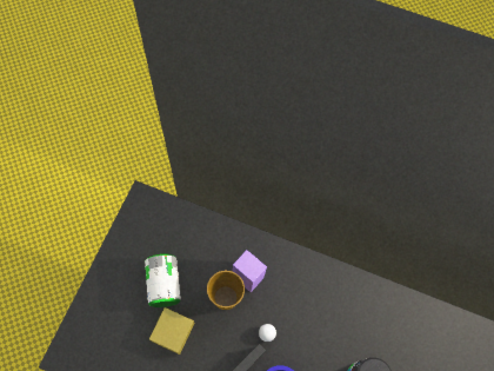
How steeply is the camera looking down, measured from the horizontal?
Around 66 degrees

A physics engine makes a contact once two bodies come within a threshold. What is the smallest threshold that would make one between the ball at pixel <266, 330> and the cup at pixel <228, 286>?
Around 3 inches

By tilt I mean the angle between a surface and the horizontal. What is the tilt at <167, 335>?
Around 0 degrees

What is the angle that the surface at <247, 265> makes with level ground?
Around 1 degree

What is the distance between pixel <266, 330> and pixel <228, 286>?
Around 6 inches

